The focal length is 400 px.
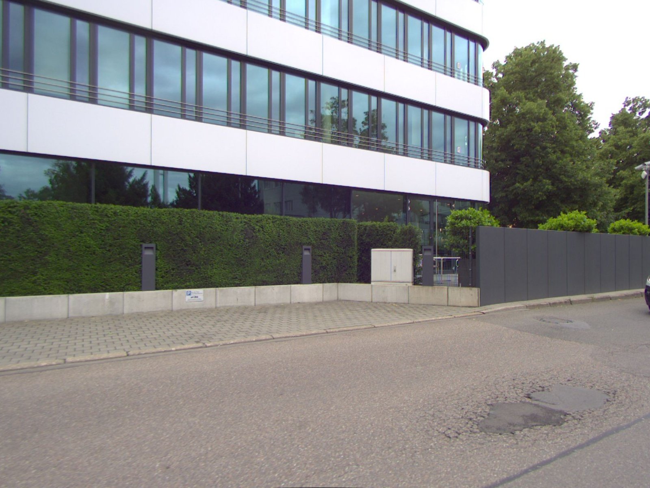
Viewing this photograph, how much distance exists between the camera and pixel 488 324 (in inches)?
304

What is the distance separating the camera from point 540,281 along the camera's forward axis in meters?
11.5

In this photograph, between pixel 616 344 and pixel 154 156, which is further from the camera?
pixel 154 156

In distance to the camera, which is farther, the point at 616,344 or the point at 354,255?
the point at 354,255

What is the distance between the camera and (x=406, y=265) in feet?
35.1

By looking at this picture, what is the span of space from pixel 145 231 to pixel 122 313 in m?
1.75

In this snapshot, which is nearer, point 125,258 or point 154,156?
point 125,258

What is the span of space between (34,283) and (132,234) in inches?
77.5

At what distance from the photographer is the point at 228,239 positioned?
31.8 ft

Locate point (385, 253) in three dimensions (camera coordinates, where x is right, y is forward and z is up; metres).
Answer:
(1.64, 10.91, -0.24)

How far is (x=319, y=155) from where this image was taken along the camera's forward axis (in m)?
13.6

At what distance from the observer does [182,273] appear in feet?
30.1

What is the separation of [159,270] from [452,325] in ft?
20.9

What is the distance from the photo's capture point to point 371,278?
36.2 feet

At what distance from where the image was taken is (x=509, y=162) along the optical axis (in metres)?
28.2

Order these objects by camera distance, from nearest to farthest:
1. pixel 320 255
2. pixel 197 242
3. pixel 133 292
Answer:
pixel 133 292
pixel 197 242
pixel 320 255

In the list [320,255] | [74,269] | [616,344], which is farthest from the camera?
[320,255]

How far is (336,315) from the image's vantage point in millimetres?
8148

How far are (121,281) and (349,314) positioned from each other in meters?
4.94

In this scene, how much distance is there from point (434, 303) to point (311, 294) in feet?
10.6

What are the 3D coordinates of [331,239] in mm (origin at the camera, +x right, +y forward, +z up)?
(174, 11190, 125)

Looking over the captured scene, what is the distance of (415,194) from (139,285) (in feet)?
36.1

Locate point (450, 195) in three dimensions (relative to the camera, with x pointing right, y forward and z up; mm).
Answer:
(5378, 17185, 2003)
